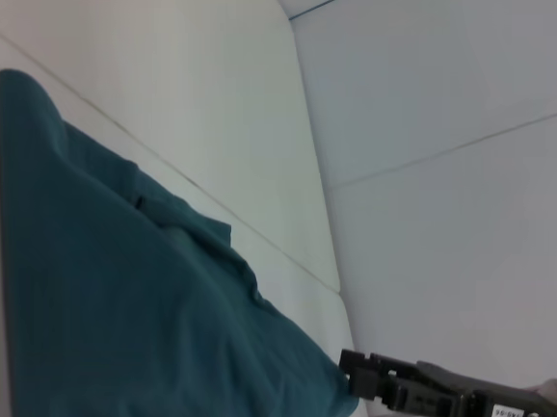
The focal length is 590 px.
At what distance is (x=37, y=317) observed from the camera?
30.6 centimetres

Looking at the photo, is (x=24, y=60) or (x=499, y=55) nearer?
(x=24, y=60)

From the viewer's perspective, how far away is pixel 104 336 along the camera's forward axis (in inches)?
12.90

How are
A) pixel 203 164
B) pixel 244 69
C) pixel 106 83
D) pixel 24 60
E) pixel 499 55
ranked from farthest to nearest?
pixel 499 55 > pixel 244 69 > pixel 203 164 > pixel 106 83 > pixel 24 60

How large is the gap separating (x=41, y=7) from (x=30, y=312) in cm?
22.2

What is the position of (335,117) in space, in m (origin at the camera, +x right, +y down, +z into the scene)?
(0.102, -0.162, 1.053)

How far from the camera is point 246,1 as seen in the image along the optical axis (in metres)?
0.91

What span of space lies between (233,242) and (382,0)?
0.68 m

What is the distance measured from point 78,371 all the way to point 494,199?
718 mm

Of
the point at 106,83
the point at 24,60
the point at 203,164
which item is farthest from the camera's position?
the point at 203,164

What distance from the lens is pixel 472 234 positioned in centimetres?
88.2

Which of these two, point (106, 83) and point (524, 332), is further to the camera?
point (524, 332)

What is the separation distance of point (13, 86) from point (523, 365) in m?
0.72

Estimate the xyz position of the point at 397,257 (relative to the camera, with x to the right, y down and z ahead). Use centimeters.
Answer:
(18.6, 7.7, 92.5)

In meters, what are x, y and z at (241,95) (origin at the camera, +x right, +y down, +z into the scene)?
(-0.048, -0.146, 0.755)

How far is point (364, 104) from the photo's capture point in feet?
3.39

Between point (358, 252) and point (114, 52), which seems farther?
point (358, 252)

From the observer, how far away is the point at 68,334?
314 millimetres

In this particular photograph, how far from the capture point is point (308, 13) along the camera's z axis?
3.761 ft

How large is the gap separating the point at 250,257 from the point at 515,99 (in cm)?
53.5

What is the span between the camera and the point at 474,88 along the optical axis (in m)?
0.95

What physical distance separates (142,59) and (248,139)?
228 mm

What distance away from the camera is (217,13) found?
0.76 meters
